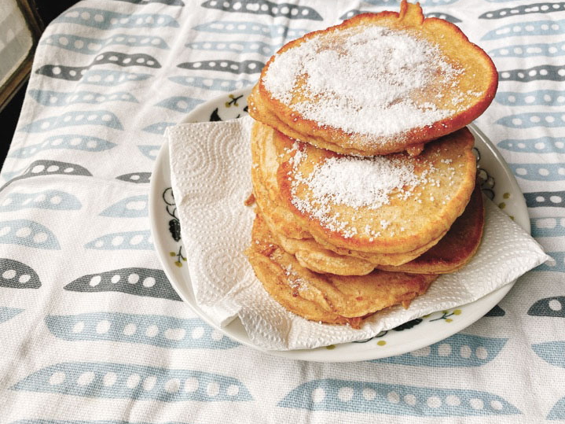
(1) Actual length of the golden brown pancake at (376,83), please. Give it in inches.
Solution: Somewhere around 5.3 inches.
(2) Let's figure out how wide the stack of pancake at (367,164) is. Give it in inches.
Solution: Something like 4.9 inches.
